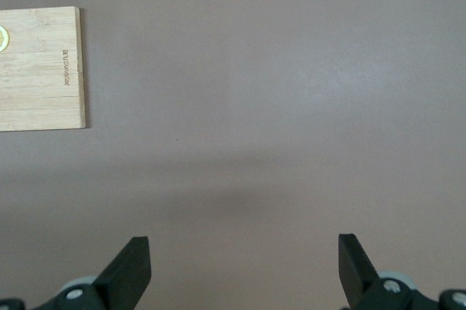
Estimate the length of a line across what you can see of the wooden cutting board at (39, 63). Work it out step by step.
True span ≈ 23.7 cm
Endpoints: (38, 9), (42, 129)
Span in pixels = √((42 - 38)² + (129 - 9)²) = 120 px
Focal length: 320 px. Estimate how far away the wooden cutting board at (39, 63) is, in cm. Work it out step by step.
Depth = focal length × true span / span in pixels = 320 × 23.7 / 120 = 63.2 cm
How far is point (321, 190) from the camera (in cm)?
61.4
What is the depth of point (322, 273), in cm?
61.8
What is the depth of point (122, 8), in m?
0.631
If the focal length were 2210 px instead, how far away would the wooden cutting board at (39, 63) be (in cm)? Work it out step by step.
Depth = focal length × true span / span in pixels = 2210 × 23.7 / 120 = 436.5 cm
